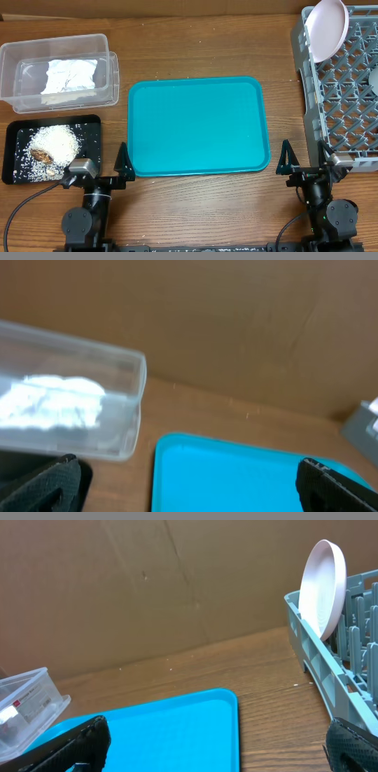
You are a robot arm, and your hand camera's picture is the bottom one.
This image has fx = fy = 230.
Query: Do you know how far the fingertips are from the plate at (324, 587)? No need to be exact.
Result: 40 centimetres
